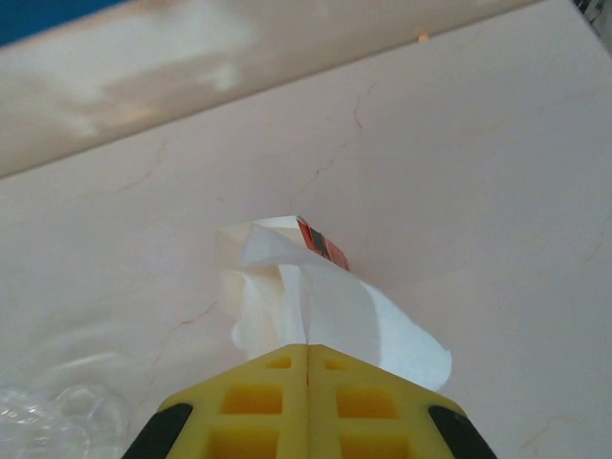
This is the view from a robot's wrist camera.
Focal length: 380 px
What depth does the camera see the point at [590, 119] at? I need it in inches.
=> 13.3in, roughly.
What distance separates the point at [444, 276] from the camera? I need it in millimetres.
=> That's 313mm.
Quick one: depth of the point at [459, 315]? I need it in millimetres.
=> The depth is 301mm.
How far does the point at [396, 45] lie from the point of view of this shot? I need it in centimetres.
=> About 42.3cm from the camera.
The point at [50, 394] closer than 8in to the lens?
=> no
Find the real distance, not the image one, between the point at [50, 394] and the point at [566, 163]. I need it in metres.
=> roughly 0.512m
